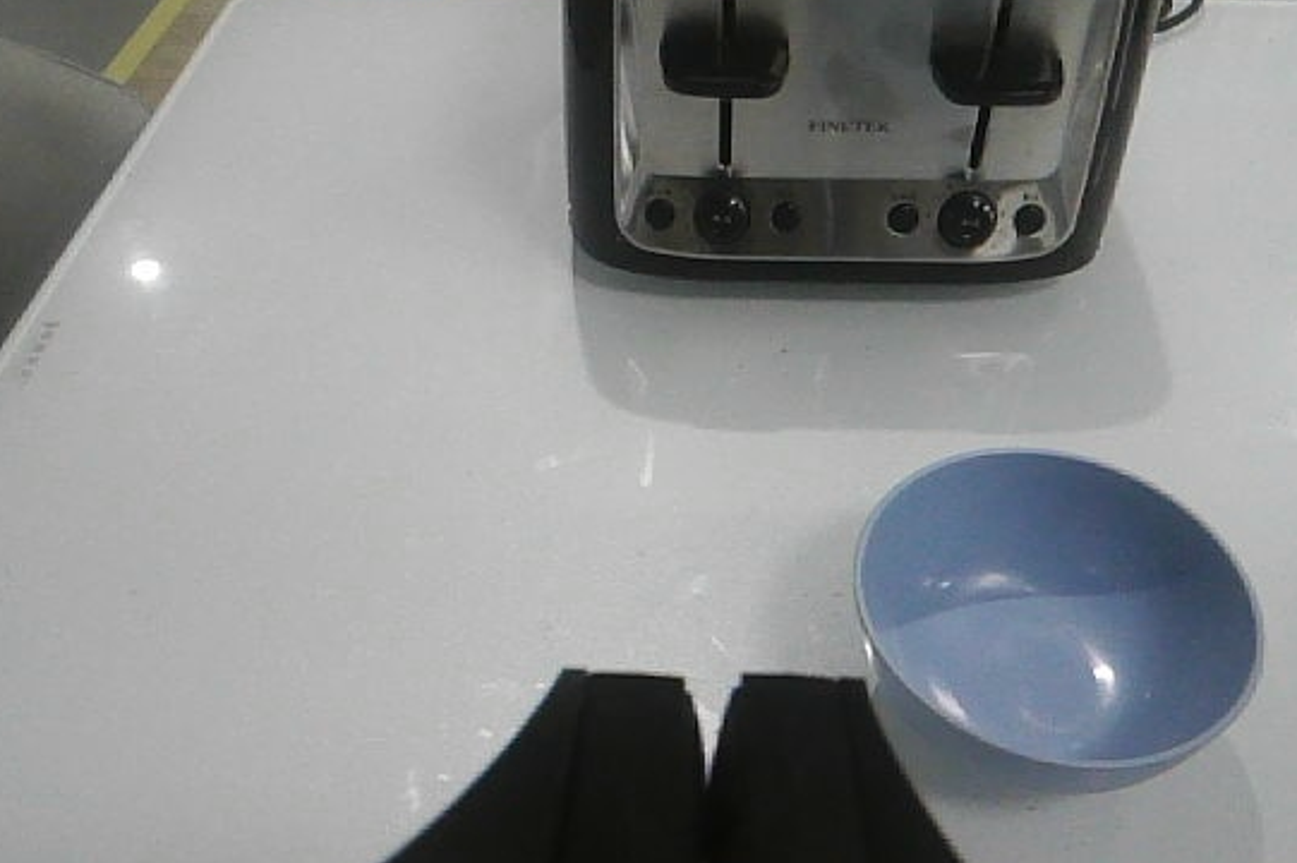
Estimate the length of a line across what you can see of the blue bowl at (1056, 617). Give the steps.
Actual size ≈ 13.3 cm
Edges: (860, 547), (1250, 687)
Apparent size = √((1250 − 860)² + (687 − 547)²) = 414 px
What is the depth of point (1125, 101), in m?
0.52
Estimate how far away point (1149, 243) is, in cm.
62.1
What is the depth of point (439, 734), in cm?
42.0
